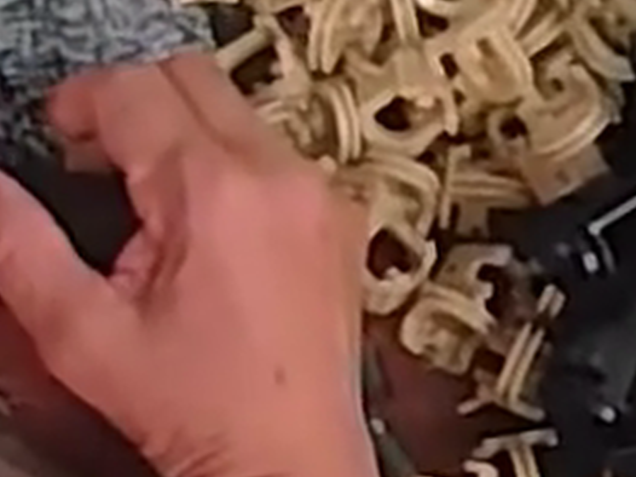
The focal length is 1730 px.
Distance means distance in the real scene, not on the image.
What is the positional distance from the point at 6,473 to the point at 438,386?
4.58 inches

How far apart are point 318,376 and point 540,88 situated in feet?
0.359

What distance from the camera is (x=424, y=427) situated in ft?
1.508

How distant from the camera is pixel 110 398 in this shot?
1.281 ft

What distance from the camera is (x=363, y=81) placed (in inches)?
17.73

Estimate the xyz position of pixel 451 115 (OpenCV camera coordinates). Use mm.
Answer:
(35, -32, 452)

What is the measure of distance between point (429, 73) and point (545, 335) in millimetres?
74

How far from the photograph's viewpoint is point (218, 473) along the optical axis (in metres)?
0.387

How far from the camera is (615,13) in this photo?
17.80 inches

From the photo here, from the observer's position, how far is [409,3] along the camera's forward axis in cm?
45.2

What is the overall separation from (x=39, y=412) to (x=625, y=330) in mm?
152

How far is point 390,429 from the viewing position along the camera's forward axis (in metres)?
0.460

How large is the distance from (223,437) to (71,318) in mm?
44

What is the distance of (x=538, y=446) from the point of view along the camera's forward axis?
447 mm

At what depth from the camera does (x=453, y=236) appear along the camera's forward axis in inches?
18.40

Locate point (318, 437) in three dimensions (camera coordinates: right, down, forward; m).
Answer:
(0.000, 0.045, 0.389)

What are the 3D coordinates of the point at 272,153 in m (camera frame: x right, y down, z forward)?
(-0.011, -0.020, 0.399)
